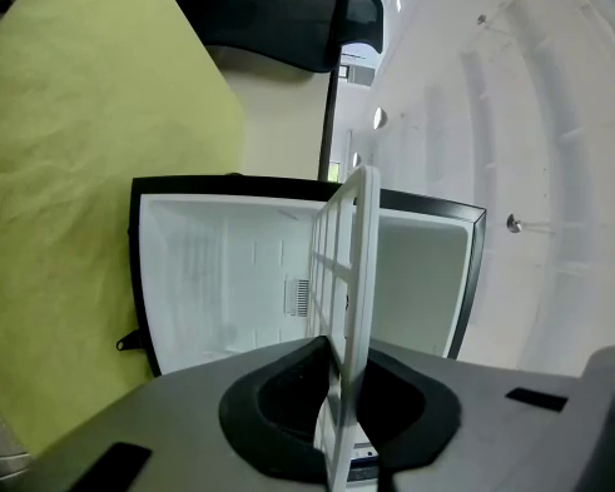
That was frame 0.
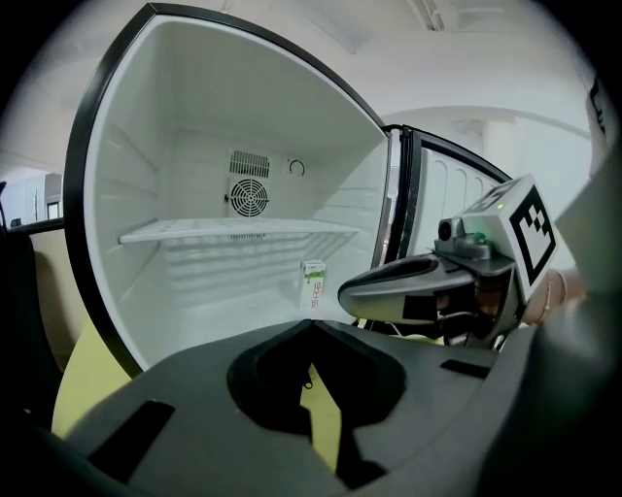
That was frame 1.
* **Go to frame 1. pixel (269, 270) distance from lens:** 37.6 cm
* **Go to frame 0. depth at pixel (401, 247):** 35.7 cm
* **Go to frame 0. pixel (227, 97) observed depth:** 39.7 cm
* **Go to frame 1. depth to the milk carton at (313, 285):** 32.8 cm
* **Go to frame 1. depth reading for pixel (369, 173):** 27.1 cm
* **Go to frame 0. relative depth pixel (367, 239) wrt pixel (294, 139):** -47.5 cm
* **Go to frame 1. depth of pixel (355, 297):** 10.8 cm
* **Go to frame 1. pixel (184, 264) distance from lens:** 23.6 cm
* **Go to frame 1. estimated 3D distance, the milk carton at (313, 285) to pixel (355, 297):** 22.6 cm
